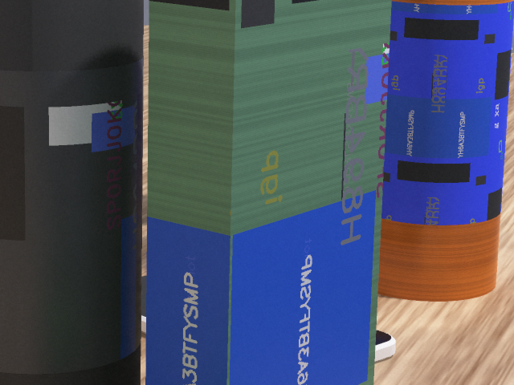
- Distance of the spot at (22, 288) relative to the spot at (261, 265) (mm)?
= 86
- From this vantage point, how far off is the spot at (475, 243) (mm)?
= 786
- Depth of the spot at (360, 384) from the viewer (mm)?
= 607
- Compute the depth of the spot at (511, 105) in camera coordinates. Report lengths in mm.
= 1326
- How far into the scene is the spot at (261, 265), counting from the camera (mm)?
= 540
